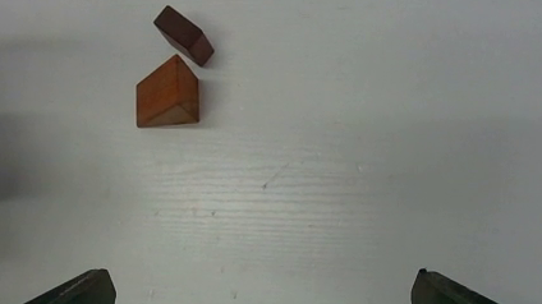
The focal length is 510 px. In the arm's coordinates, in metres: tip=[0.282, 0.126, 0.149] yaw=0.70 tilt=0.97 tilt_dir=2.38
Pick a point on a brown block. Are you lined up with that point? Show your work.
Brown block: at (168, 91)
Going straight down, the gripper lands at: (303, 273)
Offset right in the image ≈ -0.073 m
Offset up in the image ≈ 0.103 m
Image right, in the arm's axes = (cos(yaw), sin(yaw)) = (cos(0.70), sin(0.70)) = (0.765, 0.644)
Image up, in the arm's axes = (-sin(yaw), cos(yaw)) = (-0.644, 0.765)
Move = offset right × image right + offset up × image up = -0.073 × (0.765, 0.644) + 0.103 × (-0.644, 0.765) = (-0.122, 0.032) m
Goal = tip + move = (0.282, 0.126) + (-0.122, 0.032) = (0.160, 0.158) m
Length of the move = √((-0.122)² + 0.032²) = 0.126 m
Lined up (within 0.02 m)? 0.126 ≥ 0.02, so no
